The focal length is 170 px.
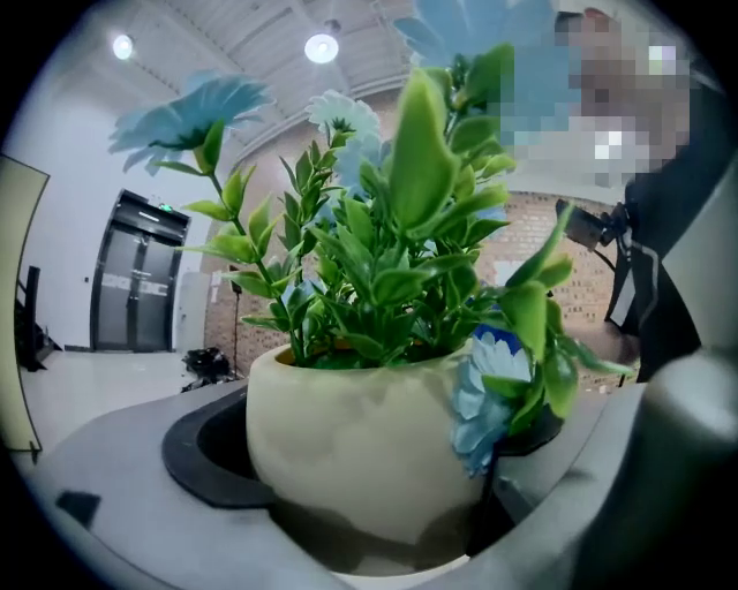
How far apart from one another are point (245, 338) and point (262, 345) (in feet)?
1.545

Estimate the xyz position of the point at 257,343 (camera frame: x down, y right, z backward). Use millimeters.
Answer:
(735, -1722, -2266)

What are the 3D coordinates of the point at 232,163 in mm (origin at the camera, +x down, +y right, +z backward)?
(-4066, -4365, -3734)

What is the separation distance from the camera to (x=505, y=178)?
1465 millimetres

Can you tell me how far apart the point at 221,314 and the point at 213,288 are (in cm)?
74.7

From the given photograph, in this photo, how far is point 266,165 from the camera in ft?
9.993

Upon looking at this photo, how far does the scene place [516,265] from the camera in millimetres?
1392

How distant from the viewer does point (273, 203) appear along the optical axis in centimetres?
263.9

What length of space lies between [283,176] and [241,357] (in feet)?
10.839

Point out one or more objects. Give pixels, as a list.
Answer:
- cream flower pot (362,451)

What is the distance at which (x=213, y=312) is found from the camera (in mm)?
2839

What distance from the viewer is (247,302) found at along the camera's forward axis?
2466 mm

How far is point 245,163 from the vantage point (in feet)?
11.738

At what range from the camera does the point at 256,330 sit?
90.88 inches

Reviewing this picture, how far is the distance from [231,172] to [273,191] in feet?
10.829

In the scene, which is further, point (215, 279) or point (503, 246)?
point (215, 279)
